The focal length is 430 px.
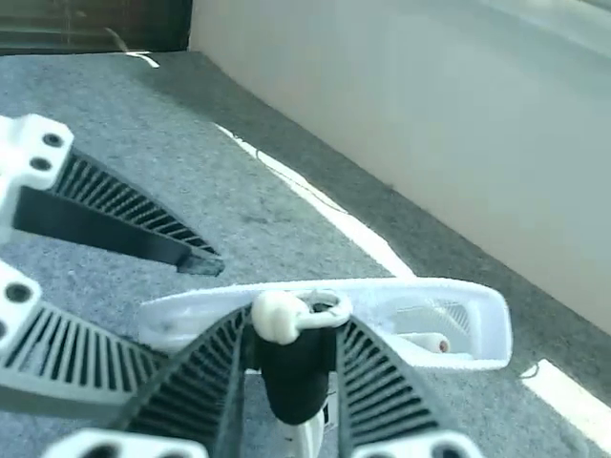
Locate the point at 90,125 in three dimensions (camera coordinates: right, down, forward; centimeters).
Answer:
(-26.4, -12.1, 50.3)

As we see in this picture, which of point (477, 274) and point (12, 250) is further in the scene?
point (477, 274)

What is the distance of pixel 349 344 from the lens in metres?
0.105

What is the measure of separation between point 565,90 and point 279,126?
36.3 cm

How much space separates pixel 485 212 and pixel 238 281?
0.312 metres

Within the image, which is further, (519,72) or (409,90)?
(409,90)

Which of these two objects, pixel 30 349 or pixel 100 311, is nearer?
pixel 30 349

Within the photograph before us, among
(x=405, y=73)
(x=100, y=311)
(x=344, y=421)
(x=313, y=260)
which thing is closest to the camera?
(x=344, y=421)

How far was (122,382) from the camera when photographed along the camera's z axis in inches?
5.11

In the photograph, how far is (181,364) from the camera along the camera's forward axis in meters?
0.092

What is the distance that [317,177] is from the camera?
553mm

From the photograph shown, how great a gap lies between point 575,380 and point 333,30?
0.491 m

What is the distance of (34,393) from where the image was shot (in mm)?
114

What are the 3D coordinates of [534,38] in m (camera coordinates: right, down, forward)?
(0.213, -0.188, 0.425)

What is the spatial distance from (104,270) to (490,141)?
415mm

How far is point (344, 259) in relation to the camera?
1.462ft

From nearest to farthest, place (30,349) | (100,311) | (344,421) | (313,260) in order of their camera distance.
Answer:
(344,421) < (30,349) < (100,311) < (313,260)

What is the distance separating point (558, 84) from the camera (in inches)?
16.76

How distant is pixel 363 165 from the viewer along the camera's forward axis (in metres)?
0.612

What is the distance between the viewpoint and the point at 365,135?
59.7 cm

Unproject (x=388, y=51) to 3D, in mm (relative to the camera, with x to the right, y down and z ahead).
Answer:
(87, -220, 532)

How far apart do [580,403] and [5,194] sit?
0.450m

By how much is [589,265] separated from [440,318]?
0.403 metres
